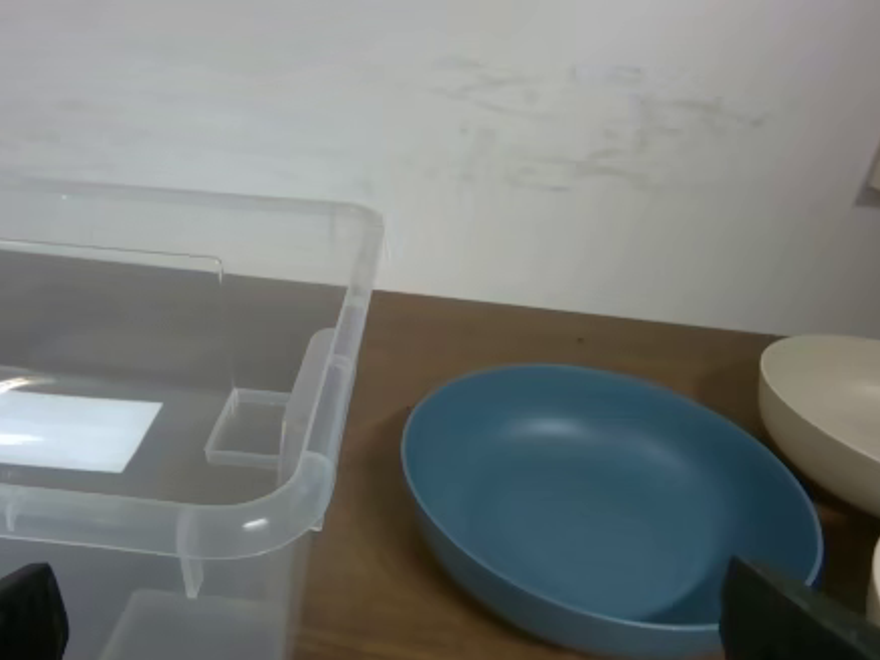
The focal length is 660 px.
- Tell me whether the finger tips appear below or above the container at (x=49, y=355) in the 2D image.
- The finger tips appear below the container at (x=49, y=355) in the 2D image.
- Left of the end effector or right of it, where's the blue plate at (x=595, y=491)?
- Going by the photo, right.
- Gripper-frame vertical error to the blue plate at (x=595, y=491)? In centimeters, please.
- Move 15.4 cm down.
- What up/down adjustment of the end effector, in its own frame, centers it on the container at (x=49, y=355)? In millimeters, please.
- It's 110 mm down in the gripper's frame.
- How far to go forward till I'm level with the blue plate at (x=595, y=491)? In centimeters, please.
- Approx. 23.9 cm.
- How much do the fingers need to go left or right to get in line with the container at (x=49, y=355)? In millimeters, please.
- Approximately 225 mm to the left.
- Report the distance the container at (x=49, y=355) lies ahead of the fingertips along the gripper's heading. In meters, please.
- 0.331 m.
